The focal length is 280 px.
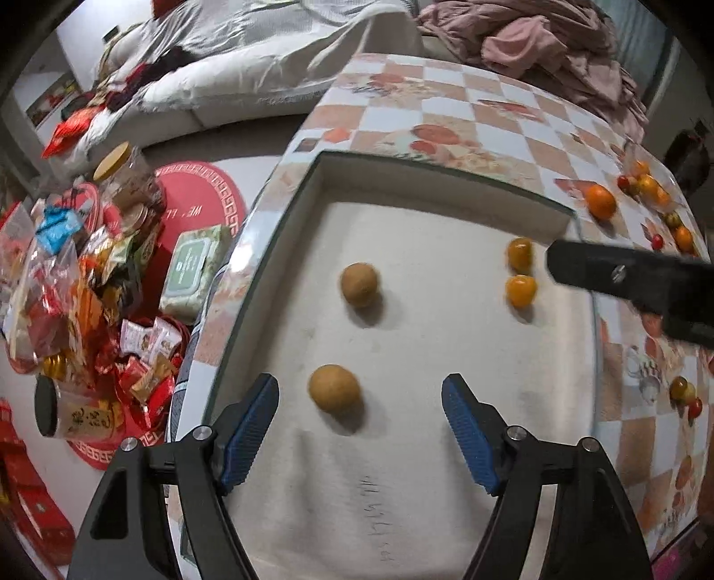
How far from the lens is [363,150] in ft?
0.768

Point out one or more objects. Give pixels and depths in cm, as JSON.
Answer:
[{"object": "tray", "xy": [289, 216], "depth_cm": 16.7}, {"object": "checkered table", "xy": [446, 112], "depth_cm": 26.6}]

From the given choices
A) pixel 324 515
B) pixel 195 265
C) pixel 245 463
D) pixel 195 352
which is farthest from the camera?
pixel 195 265

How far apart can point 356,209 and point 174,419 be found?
207 millimetres

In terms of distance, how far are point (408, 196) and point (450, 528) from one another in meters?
0.234

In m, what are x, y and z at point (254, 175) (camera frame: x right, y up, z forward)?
(-0.439, 0.537, 0.994)

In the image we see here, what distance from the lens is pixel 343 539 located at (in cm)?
11.4

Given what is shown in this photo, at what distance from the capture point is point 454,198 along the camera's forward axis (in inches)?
7.66

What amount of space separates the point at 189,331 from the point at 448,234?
366 millimetres

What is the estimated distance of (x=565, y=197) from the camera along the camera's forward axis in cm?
21.0

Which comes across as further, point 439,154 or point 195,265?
point 195,265

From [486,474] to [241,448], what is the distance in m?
0.075

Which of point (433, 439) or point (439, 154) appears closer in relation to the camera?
point (433, 439)

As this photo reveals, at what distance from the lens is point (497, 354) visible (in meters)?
0.153

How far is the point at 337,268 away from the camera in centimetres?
18.1

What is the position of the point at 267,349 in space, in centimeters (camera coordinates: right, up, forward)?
(-5.7, -2.7, 16.1)

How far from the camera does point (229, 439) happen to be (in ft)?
0.231

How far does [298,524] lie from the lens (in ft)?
0.389
